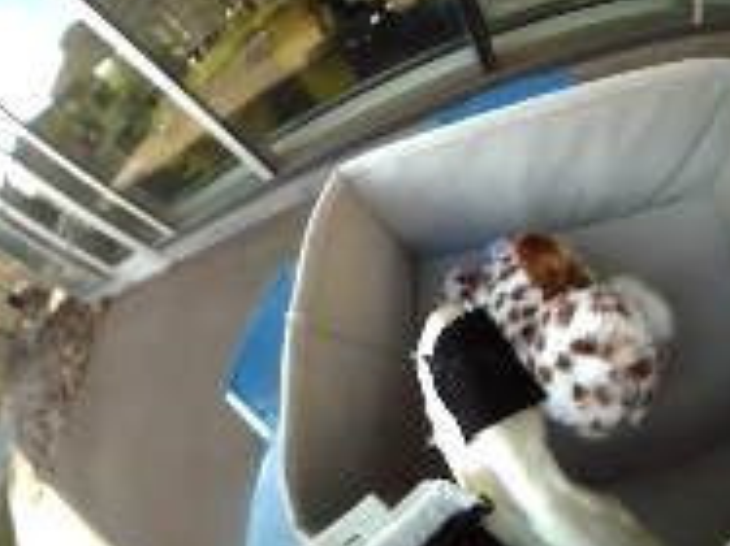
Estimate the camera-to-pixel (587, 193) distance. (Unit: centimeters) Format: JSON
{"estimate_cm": 19.6}
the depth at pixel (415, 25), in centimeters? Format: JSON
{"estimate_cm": 102.3}
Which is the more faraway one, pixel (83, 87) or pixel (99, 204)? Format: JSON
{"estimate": "pixel (99, 204)"}
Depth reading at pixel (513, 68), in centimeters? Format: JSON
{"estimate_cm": 99.0}
